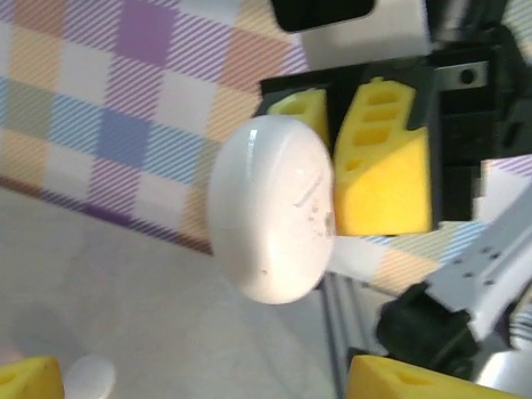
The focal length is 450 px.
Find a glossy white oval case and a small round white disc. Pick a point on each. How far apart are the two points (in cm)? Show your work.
Glossy white oval case: pixel (271, 178), depth ≈ 10.3 cm
Small round white disc: pixel (89, 380), depth ≈ 39.8 cm
Gap across the image ≈ 19.5 cm
Depth gap = 39.8 − 10.3 = 29.5 cm
Straight-line distance = √(gap across the image² + depth gap²) = √(19.5² + 29.5²) = 35.4 cm
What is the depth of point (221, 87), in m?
0.708
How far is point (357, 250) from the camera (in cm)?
76.6
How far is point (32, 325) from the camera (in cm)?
47.7
